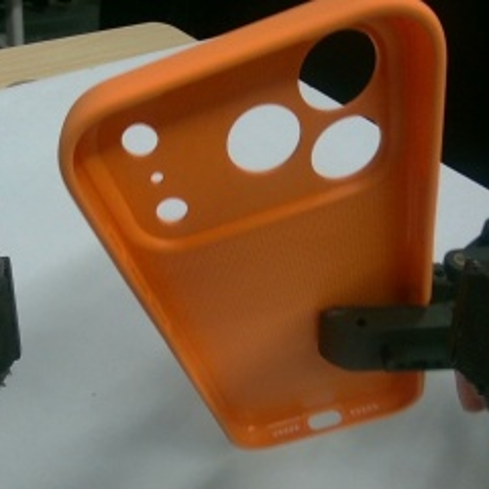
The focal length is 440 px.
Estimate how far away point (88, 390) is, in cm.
20.3
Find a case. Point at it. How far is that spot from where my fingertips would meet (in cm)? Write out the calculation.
Where the fingertips would meet: at (231, 274), depth: about 11.4 cm
Case: at (272, 296), depth: about 13.0 cm
Ahead = object depth - fingertip depth = 13.0 - 11.4 = 1.6 cm
Right of the fingertips: about 1.3 cm
Down from the fingertips: about 0.8 cm
Total distance = sqrt(ahead^2 + right^2 + down^2) = sqrt(1.6^2 + 1.3^2 + 0.8^2) = 2.2 cm
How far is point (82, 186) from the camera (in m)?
0.093
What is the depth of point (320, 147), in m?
0.390
